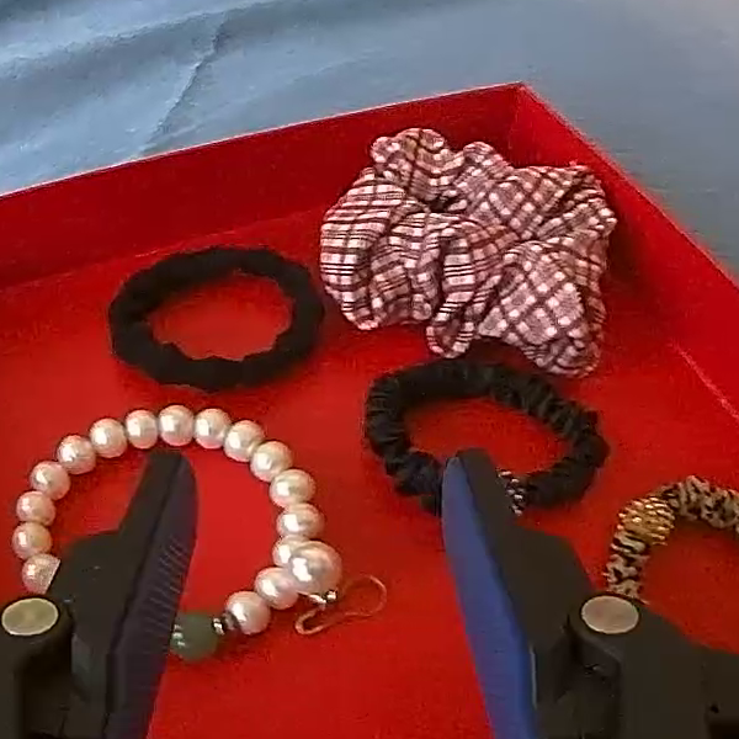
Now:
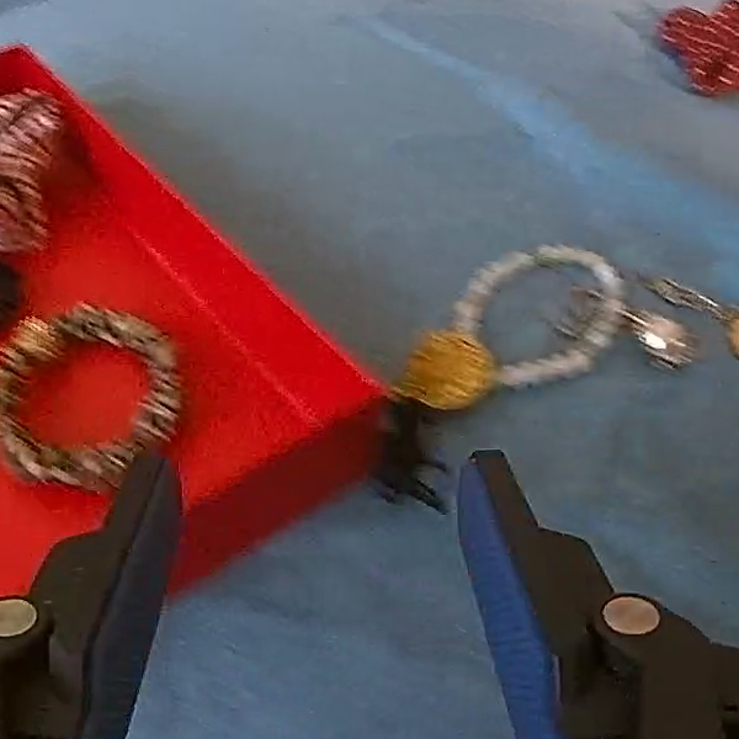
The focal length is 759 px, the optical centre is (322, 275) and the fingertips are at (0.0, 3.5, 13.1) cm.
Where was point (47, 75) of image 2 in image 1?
[573, 138]
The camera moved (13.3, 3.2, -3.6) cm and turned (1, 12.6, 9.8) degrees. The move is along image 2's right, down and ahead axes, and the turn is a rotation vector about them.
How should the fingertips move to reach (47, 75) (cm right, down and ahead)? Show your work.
In image 1: (573, 138)
Lens distortion: too large to triangulate
Estimated depth ≈ 28.1 cm
Right of the camera ≈ -11.0 cm
Down from the camera ≈ -7.9 cm
Offset = (right, down, depth) - fingertips = (-11.0, -7.9, 28.1) - (0.0, 3.5, 13.1) = (-11.0, -11.4, 15.0) cm
Would the fingertips close on that exact spot? no
